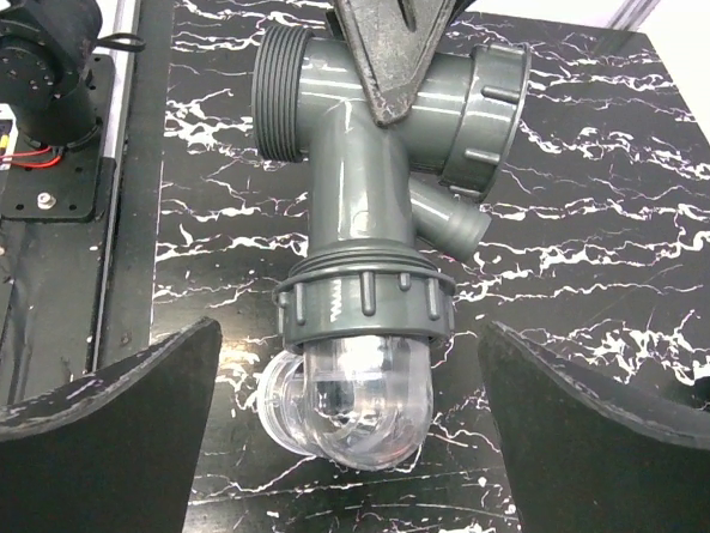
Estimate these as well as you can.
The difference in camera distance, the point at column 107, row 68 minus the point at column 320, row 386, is 309 mm.
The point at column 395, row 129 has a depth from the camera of 186 mm.
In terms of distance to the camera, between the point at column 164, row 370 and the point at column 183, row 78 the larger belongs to the point at column 183, row 78.
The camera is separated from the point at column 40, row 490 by 65 mm.
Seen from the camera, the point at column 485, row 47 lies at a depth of 192 mm.
